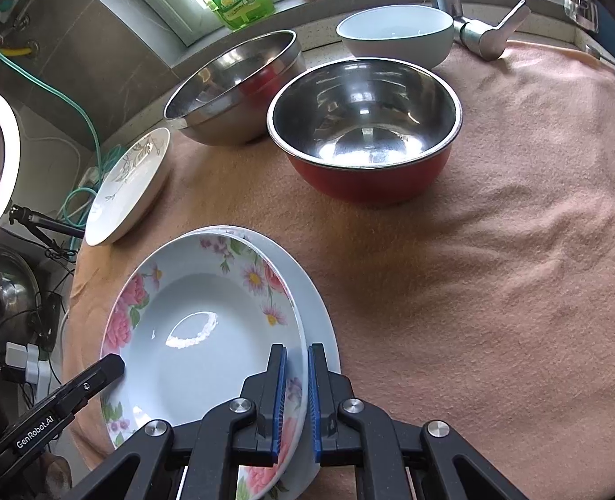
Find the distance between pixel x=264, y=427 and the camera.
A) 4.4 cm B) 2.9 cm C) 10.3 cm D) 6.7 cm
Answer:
D
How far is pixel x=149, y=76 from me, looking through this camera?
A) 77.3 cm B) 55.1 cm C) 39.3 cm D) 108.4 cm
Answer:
C
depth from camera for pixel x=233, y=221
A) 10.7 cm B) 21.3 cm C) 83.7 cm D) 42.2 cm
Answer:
B
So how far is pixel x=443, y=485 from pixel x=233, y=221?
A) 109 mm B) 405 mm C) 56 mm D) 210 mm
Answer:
D
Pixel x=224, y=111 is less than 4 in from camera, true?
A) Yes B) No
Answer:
B
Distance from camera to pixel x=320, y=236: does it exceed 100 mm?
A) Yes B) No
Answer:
A
